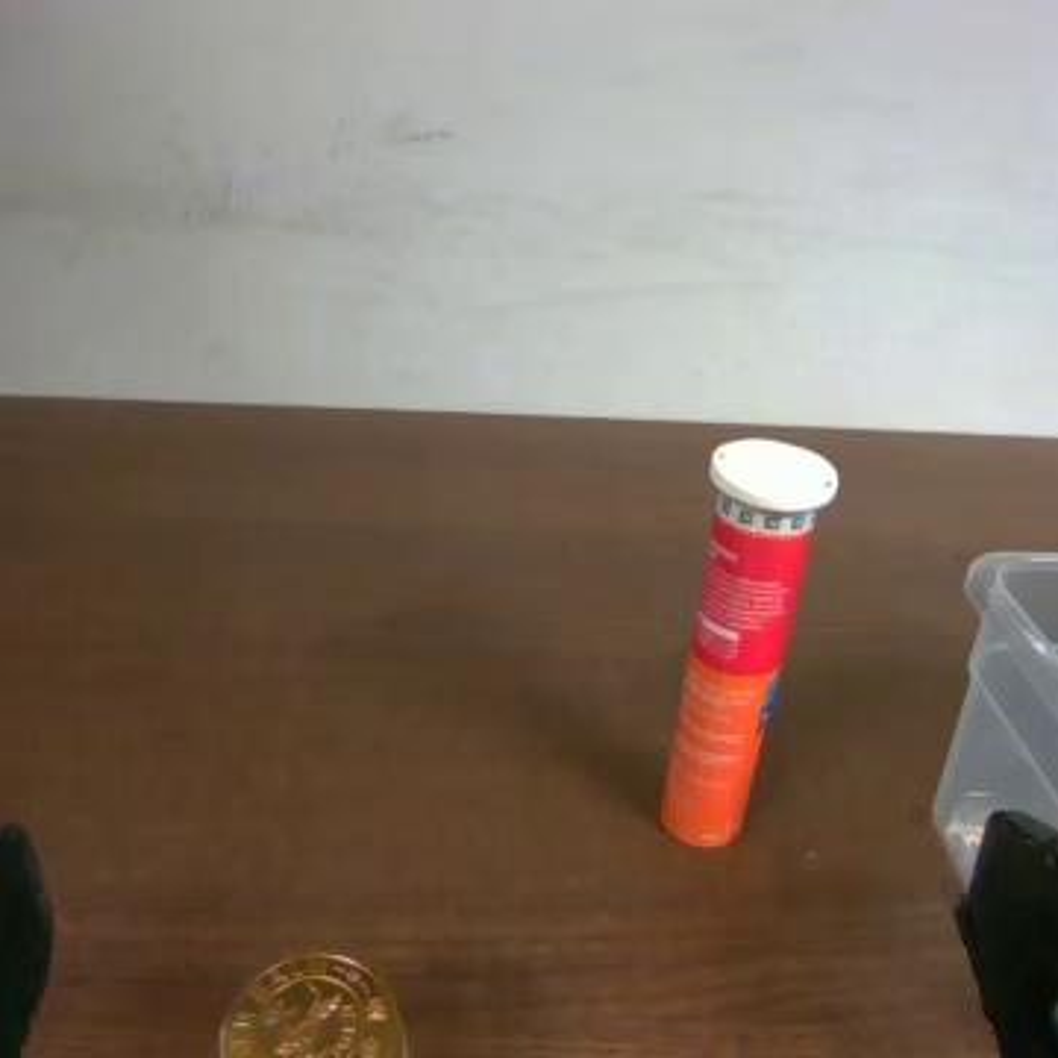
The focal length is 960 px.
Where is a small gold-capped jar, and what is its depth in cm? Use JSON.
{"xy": [315, 1012], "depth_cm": 26.0}
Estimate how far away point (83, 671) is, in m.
0.384
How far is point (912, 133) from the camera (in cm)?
54.9
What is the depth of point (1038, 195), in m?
0.567
